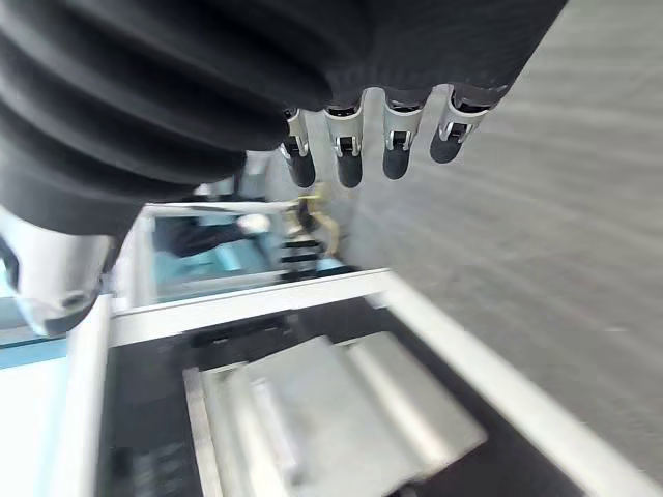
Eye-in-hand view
What is the distance between the camera and the dishwasher panel @ (332, 413)? approximately 49.4 cm
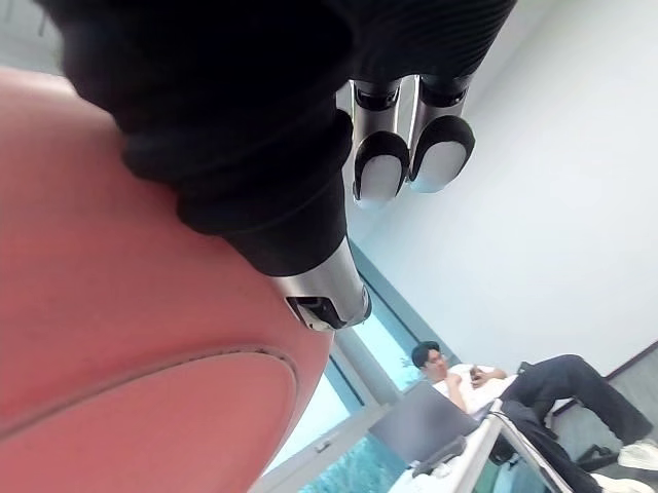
What is the distance between the camera and the plate @ (122, 309)? approximately 6.8 cm
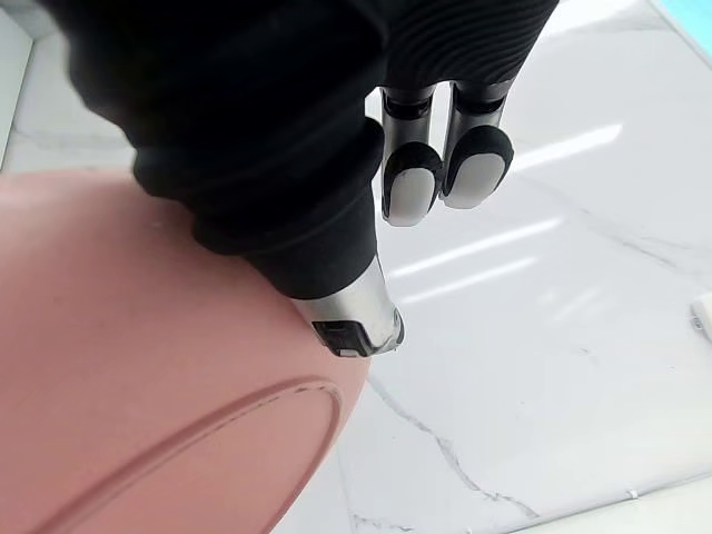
What is the distance between the camera and the point at (237, 288)? approximately 8.8 cm
